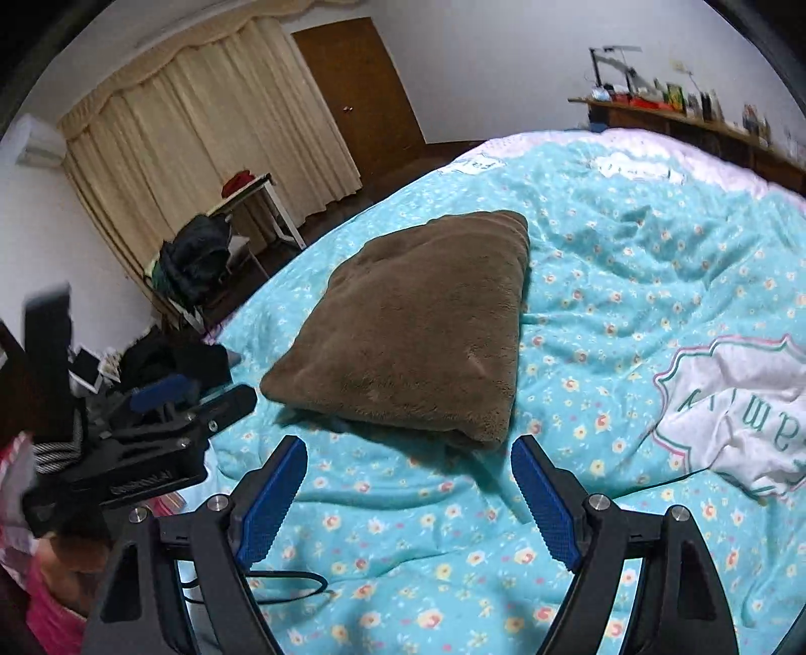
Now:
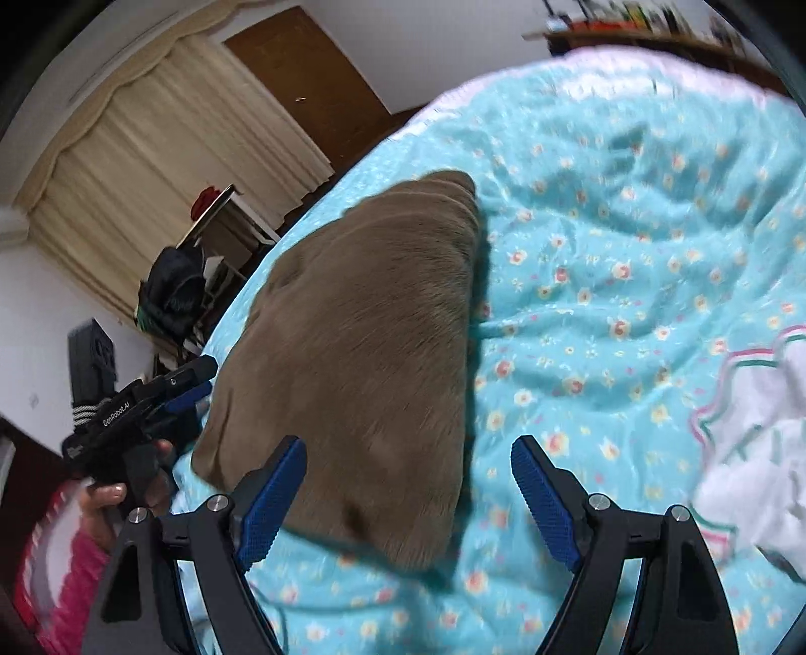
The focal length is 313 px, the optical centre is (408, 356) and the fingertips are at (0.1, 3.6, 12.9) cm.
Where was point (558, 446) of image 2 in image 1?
[572, 386]
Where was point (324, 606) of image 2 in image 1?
[392, 498]
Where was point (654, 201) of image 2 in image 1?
[644, 258]
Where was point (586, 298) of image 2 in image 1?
[591, 310]
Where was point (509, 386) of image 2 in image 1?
[540, 352]
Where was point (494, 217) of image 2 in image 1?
[536, 251]
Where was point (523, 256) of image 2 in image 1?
[553, 279]
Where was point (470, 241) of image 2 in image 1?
[525, 261]
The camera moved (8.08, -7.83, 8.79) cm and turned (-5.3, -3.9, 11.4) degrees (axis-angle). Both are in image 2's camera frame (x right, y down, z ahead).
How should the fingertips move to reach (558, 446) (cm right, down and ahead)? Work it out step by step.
Match in image 1: (572, 386)
Lens distortion: too large to triangulate
Depth ≈ 15.9 cm
Right of the camera ≈ 8.6 cm
Down from the camera ≈ 5.2 cm
From the fingertips = (right, down, depth) - fingertips = (8.6, 5.2, 15.9) - (0.1, 3.6, 12.9) = (8.5, 1.6, 3.0) cm
Is that point where the fingertips would close? no
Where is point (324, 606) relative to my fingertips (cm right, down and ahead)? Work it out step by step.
Match in image 1: (392, 498)
Lens distortion: too large to triangulate
Depth ≈ 15.5 cm
Right of the camera ≈ -5.6 cm
Down from the camera ≈ 16.9 cm
From the fingertips = (right, down, depth) - fingertips = (-5.6, 16.9, 15.5) - (0.1, 3.6, 12.9) = (-5.7, 13.3, 2.6) cm
Is that point where the fingertips would close? no
